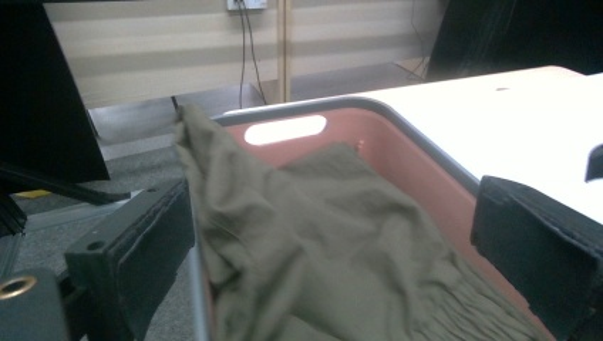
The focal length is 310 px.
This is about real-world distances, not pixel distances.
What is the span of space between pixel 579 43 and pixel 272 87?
1340 millimetres

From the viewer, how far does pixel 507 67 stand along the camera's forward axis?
1508 mm

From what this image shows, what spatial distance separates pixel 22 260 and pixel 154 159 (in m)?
0.579

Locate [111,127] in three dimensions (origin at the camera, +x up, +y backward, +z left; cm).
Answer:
(22.4, -158.3, 98.2)

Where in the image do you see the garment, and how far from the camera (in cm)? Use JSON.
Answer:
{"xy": [320, 213], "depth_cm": 26.3}

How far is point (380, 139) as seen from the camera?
0.314 m

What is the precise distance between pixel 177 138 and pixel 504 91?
0.577 metres

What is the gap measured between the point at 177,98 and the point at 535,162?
5.815 feet

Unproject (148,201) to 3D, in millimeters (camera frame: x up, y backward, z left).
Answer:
(-8, -76, 38)

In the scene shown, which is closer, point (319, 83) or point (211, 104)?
point (211, 104)

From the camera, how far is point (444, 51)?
1543mm

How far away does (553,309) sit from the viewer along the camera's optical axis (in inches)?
2.69

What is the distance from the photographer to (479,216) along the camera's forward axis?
3.50 inches

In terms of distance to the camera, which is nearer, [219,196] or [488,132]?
[219,196]

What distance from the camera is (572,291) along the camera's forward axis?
63 mm

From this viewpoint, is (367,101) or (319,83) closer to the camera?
(367,101)

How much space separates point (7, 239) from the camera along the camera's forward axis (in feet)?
3.358

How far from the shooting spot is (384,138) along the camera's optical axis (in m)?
0.308
